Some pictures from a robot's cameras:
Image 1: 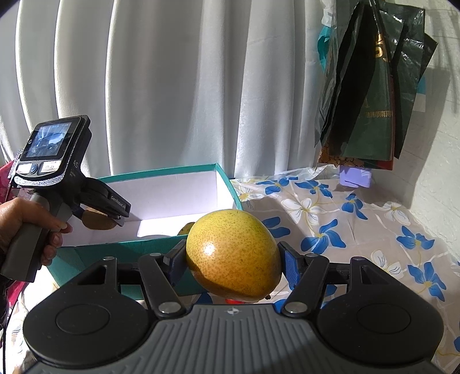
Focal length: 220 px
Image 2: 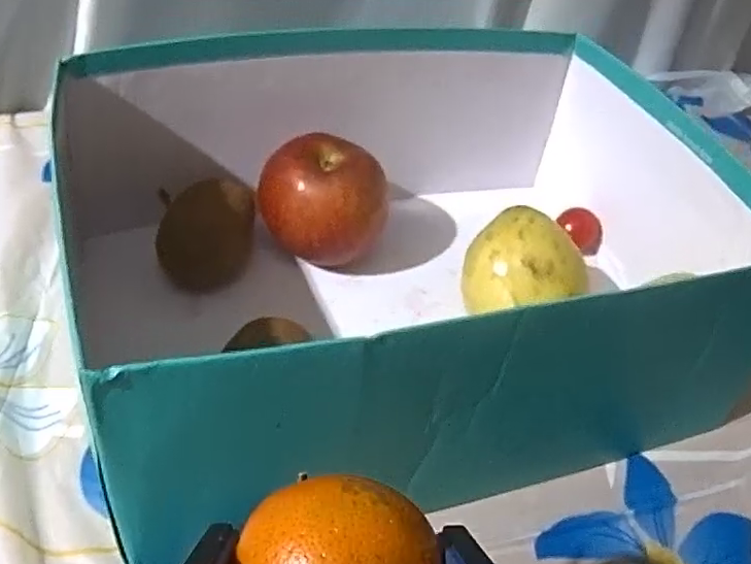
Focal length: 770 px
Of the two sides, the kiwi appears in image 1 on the left.
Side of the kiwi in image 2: left.
